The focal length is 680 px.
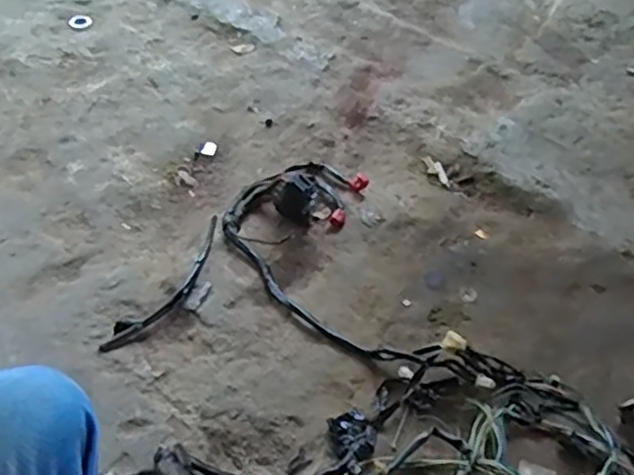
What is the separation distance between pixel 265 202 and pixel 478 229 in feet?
1.149

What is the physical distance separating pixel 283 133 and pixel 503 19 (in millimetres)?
656

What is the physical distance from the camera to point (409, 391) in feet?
2.931

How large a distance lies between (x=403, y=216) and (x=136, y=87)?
0.571 m

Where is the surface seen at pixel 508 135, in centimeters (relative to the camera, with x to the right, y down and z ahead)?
(35.1, -18.7, 125.2)

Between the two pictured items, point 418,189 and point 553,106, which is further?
point 553,106

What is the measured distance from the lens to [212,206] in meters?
1.132

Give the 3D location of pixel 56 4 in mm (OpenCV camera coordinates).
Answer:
(-553, -493, 1443)

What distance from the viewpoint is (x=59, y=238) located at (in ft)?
3.417

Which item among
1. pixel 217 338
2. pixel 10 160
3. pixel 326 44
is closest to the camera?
pixel 217 338

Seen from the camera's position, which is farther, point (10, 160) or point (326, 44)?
point (326, 44)

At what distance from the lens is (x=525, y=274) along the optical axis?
1053 mm

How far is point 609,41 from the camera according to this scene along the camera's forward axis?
4.827 feet

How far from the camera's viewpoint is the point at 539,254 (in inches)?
42.36

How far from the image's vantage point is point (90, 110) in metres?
1.246

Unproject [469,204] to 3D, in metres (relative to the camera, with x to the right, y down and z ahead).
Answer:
(0.258, -0.055, 1.154)

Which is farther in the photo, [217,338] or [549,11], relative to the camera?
[549,11]

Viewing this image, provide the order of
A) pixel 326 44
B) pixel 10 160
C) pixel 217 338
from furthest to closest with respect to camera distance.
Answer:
pixel 326 44, pixel 10 160, pixel 217 338

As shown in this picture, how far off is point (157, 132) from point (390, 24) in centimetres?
60.6

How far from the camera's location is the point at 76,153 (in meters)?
1.168

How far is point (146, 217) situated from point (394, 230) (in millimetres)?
401

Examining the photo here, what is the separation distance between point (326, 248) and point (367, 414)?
0.288 m

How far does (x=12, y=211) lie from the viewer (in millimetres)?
1057
